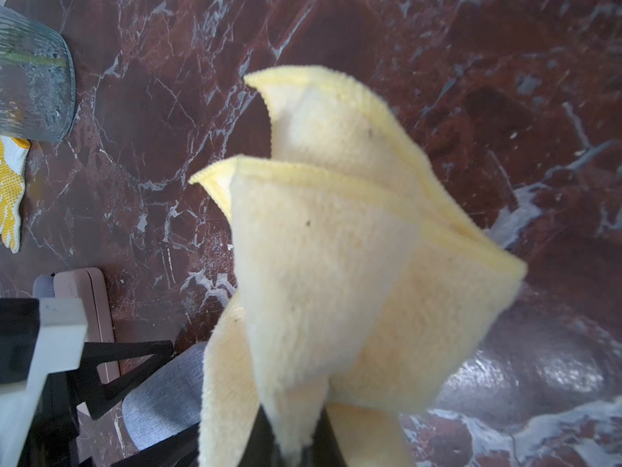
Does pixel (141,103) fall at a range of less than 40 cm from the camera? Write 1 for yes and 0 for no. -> 1
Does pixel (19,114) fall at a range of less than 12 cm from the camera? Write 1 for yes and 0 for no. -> 0
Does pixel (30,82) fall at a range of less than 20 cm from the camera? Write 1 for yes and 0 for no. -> 0
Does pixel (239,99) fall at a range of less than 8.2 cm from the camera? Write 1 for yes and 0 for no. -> 0
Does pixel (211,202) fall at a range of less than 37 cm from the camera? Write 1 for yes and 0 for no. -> 1
